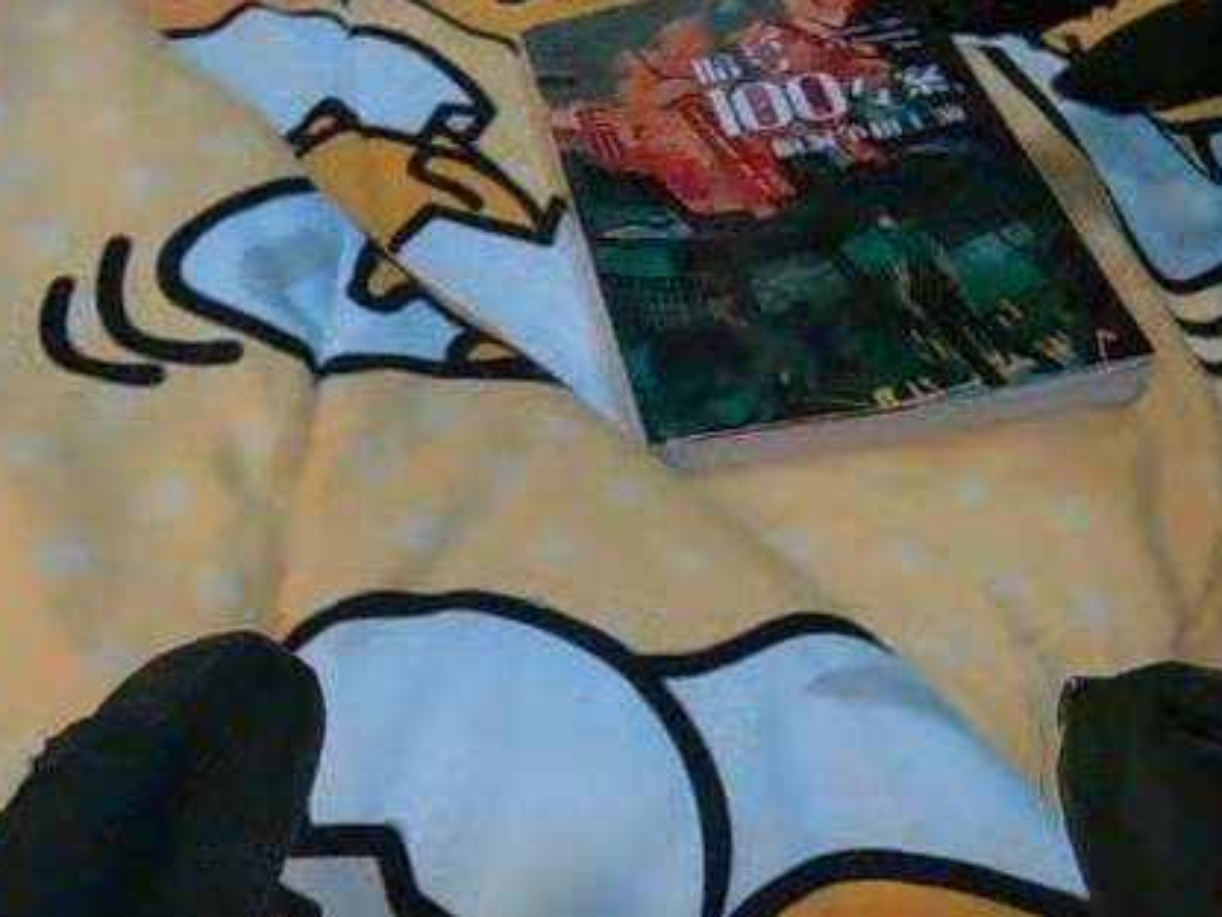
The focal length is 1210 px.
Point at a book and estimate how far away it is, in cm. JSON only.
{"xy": [823, 198], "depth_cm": 35.7}
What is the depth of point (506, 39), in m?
0.420
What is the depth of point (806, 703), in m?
0.244
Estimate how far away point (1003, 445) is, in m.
0.313
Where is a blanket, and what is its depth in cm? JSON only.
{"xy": [518, 877], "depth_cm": 22.4}
